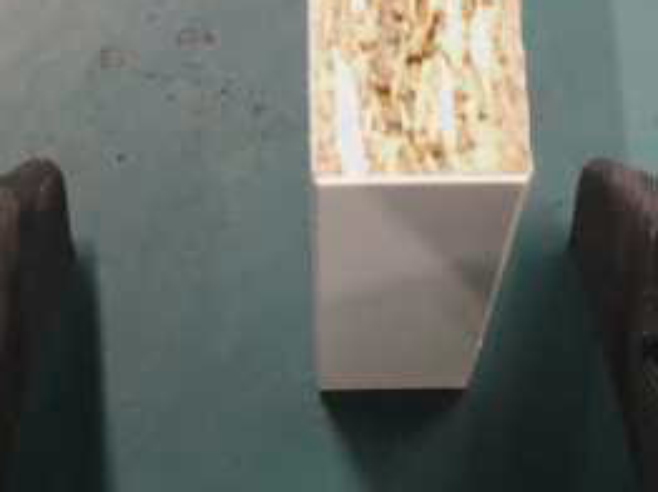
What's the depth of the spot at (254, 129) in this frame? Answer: 17.9 cm.
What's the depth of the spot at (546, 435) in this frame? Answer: 16.7 cm.
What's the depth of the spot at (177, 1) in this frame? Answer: 18.5 cm.
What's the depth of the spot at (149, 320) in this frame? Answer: 17.1 cm.
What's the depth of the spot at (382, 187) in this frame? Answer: 11.5 cm.
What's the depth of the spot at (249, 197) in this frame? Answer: 17.6 cm.
